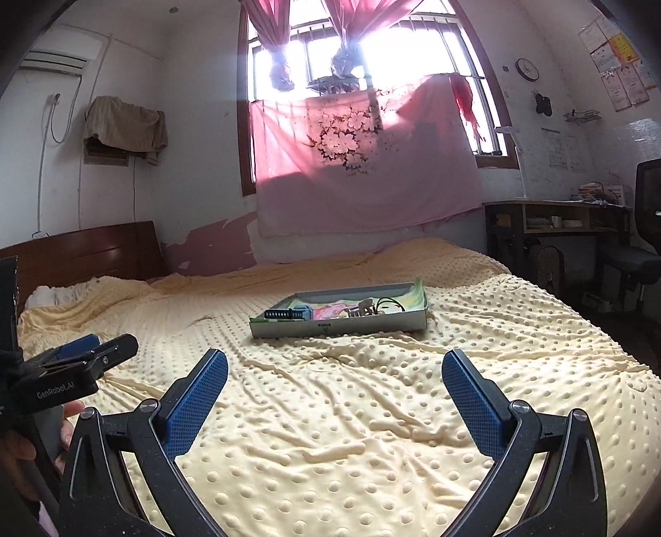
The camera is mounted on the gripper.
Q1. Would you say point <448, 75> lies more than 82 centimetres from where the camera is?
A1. yes

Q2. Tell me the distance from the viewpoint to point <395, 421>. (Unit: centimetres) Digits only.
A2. 23.0

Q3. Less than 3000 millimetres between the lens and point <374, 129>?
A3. yes

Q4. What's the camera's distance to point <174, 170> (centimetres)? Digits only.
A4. 154.7

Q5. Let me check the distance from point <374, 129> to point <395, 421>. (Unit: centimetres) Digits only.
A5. 146.5

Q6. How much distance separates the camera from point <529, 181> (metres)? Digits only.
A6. 1.140

